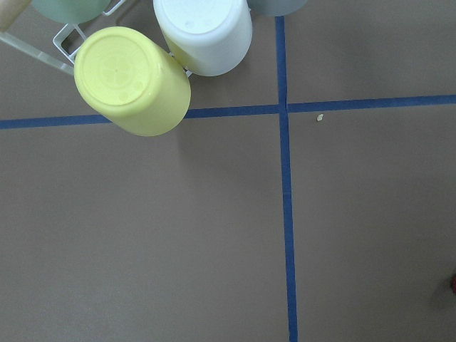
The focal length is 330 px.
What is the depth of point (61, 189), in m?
0.375
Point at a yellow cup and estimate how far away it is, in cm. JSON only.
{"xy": [127, 78], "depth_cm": 21.0}
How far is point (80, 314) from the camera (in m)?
0.381
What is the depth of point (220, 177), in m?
0.368
